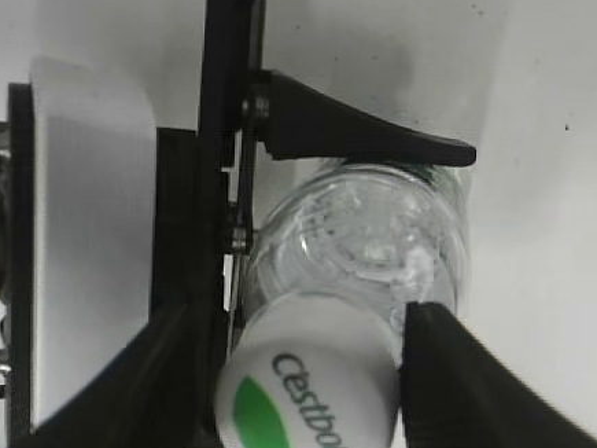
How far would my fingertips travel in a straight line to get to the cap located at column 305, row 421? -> 0.015 m
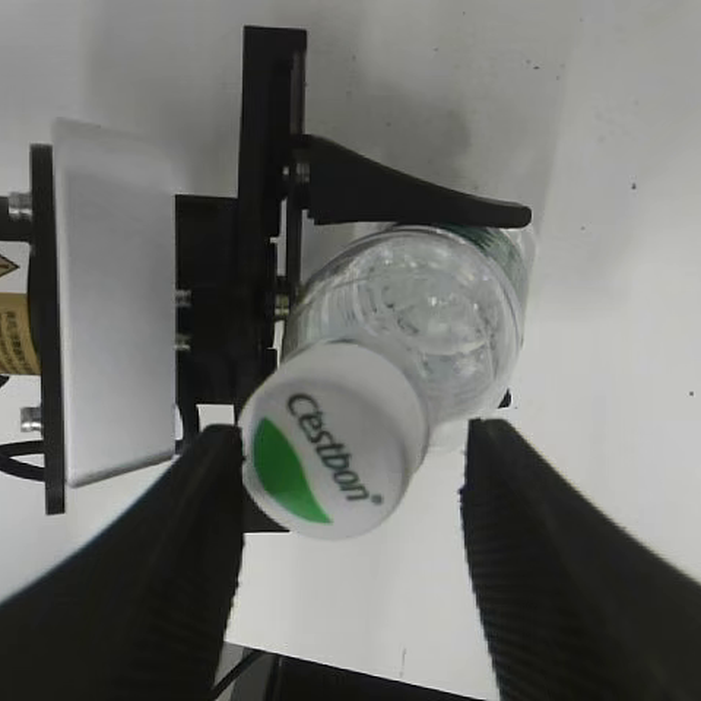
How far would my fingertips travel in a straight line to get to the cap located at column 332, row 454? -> 0.008 m
